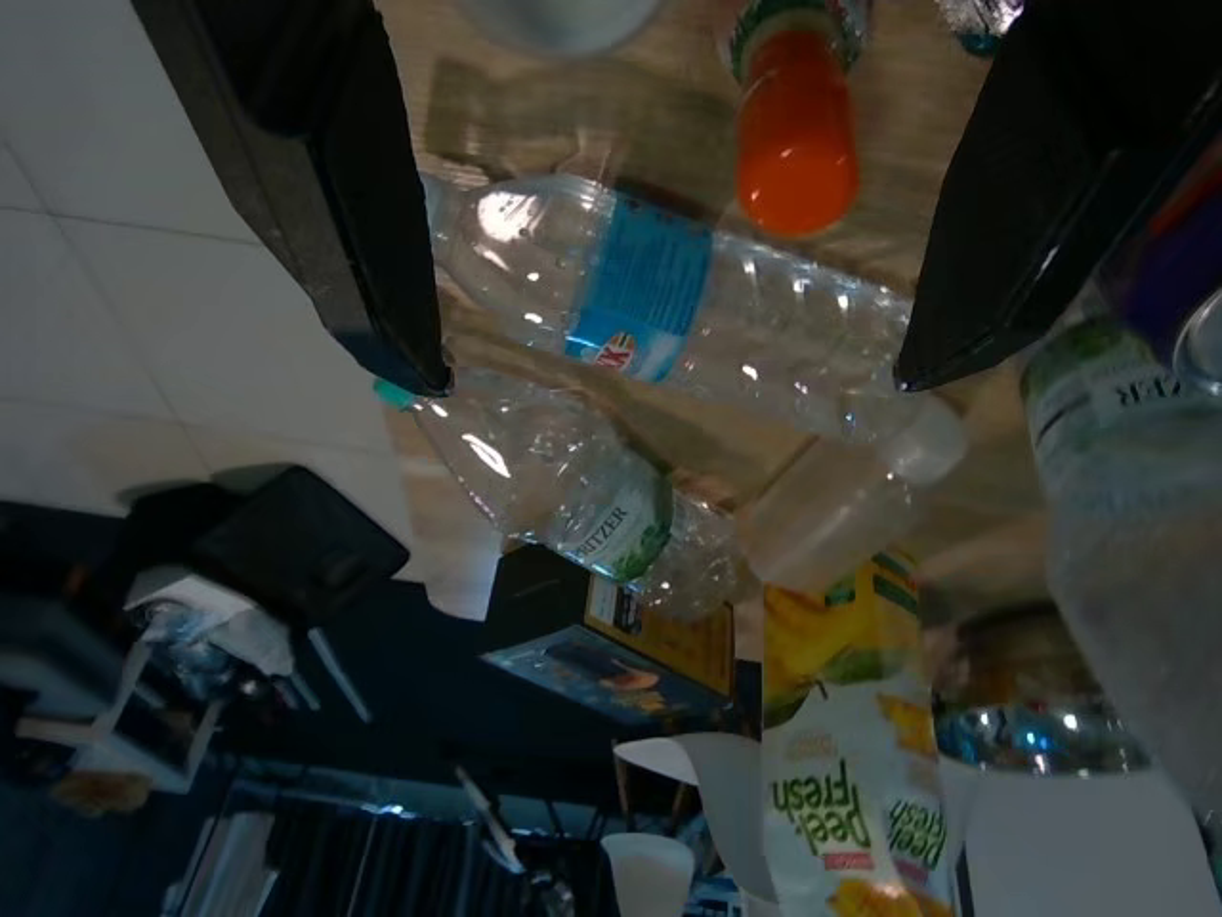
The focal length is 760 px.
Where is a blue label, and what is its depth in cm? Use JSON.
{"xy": [652, 262], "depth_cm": 23.9}
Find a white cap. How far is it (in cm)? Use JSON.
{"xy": [923, 453], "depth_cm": 29.8}
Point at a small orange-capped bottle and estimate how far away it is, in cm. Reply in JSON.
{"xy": [791, 48], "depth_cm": 18.1}
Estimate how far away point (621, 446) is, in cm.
36.1
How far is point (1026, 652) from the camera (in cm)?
42.5
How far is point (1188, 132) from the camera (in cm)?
6.2
